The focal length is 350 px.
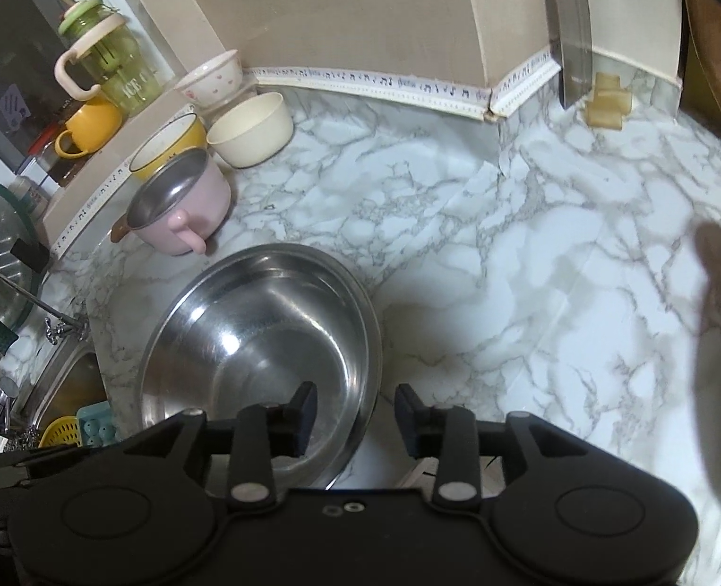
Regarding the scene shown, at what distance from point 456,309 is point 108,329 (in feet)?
1.32

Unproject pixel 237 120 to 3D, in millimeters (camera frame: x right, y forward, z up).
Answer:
(-171, 433, 245)

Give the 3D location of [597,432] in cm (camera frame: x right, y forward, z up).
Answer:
(14.3, 16.3, -8.1)

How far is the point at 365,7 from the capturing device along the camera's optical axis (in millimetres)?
244

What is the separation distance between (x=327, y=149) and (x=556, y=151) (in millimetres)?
251

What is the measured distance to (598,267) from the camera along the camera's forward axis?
0.709ft

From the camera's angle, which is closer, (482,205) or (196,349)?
(196,349)

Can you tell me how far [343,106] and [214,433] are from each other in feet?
1.31

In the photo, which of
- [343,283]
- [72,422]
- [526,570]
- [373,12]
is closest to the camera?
[526,570]

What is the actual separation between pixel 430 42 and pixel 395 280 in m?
0.21

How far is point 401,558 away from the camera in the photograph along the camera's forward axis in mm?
40

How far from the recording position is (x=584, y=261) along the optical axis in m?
0.22

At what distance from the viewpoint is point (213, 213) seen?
33.8 cm

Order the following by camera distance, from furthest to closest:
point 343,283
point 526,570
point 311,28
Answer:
1. point 311,28
2. point 343,283
3. point 526,570

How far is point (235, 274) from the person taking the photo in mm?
215

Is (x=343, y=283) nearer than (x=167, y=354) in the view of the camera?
Yes

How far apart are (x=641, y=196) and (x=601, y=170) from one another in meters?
0.05

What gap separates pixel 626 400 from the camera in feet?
0.54

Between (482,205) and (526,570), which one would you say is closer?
(526,570)

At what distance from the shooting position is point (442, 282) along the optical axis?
25.0 cm

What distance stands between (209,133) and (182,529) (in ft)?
1.55

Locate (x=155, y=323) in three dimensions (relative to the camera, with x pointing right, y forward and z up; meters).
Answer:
(-0.218, 0.329, -0.030)

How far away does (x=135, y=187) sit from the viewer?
1.597ft
